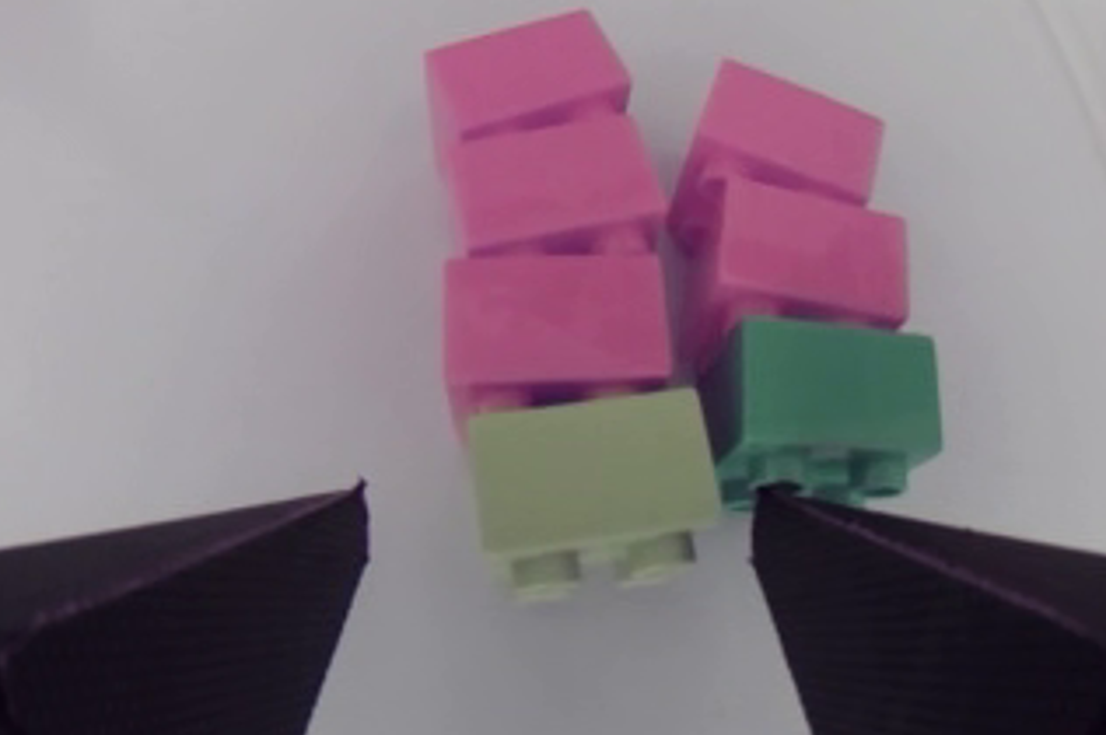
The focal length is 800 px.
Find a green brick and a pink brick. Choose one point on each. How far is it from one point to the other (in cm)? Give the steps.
Green brick: at (596, 488), depth ~ 10.2 cm
Pink brick: at (558, 190), depth ~ 12.2 cm
Difference across the image ~ 4.2 cm
Depth difference = 12.2 - 10.2 = 2.0 cm
Straight-line distance = sqrt(difference across the image**2 + depth difference**2) = sqrt(4.2**2 + 2.0**2) = 4.7 cm
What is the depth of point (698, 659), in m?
0.120
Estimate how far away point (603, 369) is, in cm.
10.9
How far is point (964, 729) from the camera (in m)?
0.055
